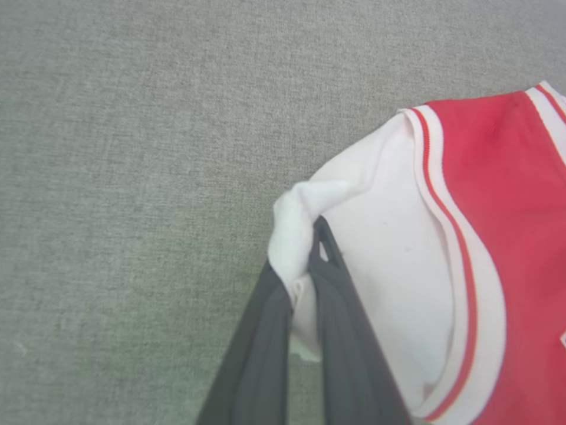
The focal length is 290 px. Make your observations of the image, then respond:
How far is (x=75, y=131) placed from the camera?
0.14 m

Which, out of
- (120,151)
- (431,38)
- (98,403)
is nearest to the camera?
(98,403)

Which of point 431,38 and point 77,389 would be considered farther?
point 431,38

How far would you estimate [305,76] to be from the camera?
0.513 feet

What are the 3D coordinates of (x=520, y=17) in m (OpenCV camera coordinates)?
(0.182, -0.151, 0.192)

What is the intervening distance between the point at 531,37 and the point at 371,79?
14.6cm

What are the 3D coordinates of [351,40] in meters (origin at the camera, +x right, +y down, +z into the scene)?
(0.041, -0.104, 0.167)

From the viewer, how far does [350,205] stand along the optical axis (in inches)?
5.03

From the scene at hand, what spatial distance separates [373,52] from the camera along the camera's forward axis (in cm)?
16.5

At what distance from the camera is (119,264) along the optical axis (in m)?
0.13

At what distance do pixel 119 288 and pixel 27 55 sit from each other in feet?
0.43

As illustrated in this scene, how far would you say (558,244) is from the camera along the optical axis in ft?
0.43

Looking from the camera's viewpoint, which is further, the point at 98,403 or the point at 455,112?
the point at 455,112

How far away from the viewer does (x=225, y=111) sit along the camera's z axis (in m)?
0.15

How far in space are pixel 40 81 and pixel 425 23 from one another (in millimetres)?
224

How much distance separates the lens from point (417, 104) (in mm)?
157

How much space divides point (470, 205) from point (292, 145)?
94mm
